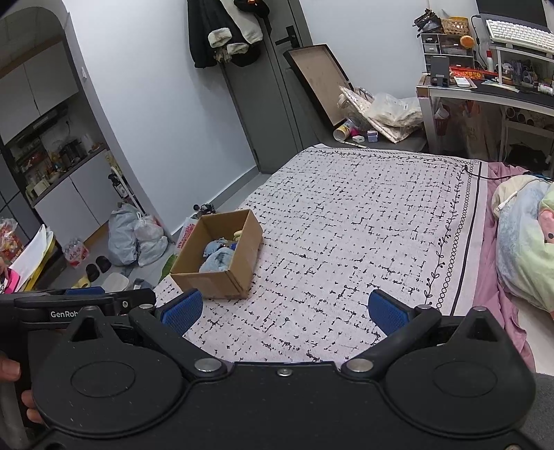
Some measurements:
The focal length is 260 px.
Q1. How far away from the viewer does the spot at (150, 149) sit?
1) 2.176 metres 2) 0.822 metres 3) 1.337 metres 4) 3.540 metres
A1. 3

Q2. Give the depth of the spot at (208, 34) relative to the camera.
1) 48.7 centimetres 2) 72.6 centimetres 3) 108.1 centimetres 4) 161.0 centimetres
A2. 3

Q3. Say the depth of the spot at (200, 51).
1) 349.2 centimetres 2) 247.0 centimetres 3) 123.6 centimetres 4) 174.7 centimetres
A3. 3

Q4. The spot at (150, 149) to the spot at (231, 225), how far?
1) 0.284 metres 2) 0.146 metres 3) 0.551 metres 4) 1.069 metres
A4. 4

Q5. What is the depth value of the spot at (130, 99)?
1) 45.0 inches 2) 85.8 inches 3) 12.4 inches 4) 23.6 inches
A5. 1

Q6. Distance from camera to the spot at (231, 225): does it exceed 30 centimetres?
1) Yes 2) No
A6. 1

